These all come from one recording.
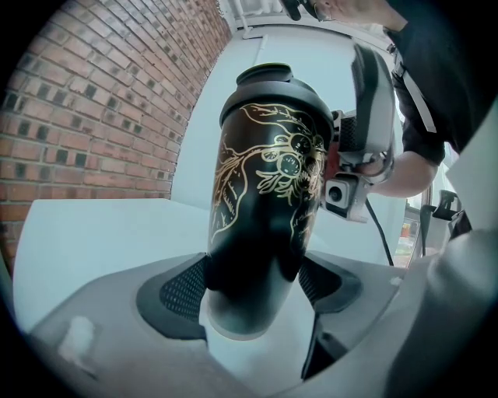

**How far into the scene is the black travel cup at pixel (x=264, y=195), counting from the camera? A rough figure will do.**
0.07 meters from the camera.

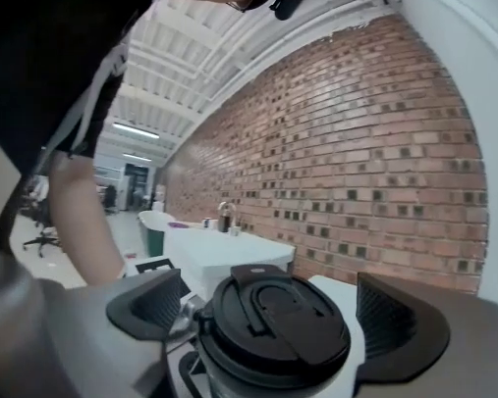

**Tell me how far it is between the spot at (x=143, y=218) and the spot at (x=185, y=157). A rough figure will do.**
That's roughly 1.44 meters.

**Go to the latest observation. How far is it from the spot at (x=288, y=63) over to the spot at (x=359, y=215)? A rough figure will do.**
Around 1.37 meters, point to point.

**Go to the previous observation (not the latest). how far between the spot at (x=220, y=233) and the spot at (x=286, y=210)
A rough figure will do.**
It's about 0.05 meters.

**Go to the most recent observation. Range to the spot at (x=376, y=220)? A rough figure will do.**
Roughly 0.46 meters from the viewpoint.

